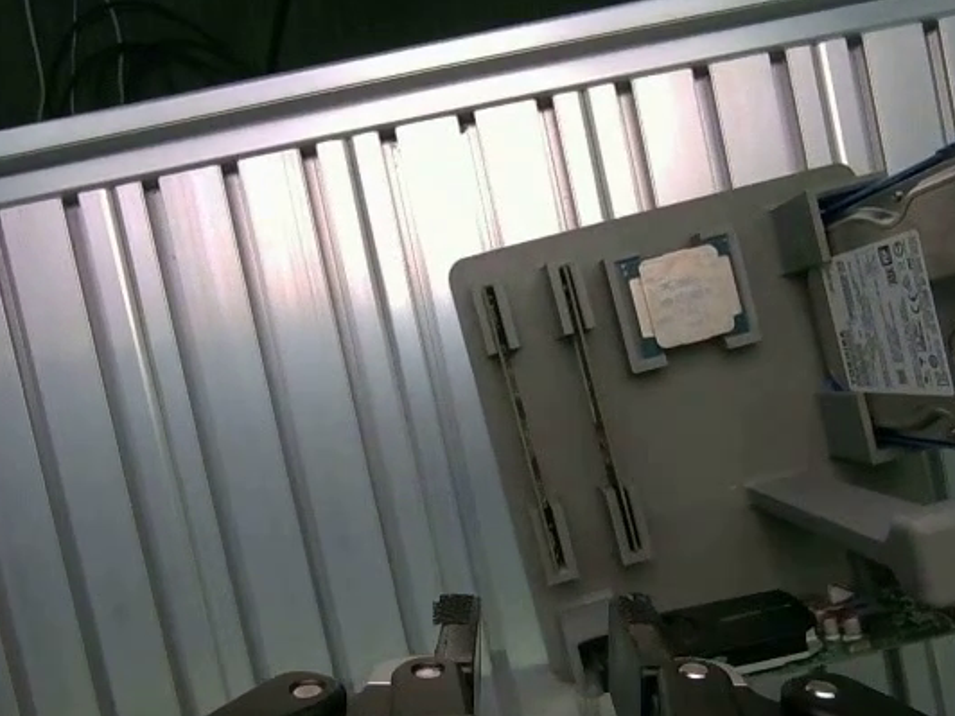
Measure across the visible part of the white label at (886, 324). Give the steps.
Real size ≈ 6.1 cm
Endpoints: (868, 247), (903, 394)
Size in the image = √((903 - 868)² + (394 - 247)²) = 151 px
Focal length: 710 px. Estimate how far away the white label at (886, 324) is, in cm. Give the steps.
Depth = focal length · real size / size in the image = 710 · 6.1 / 151 = 28.7 cm
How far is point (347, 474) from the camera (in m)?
0.35
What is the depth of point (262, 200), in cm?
34.9
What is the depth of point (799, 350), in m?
0.35
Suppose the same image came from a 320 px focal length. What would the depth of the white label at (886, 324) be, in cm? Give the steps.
Depth = focal length · real size / size in the image = 320 · 6.1 / 151 = 12.9 cm
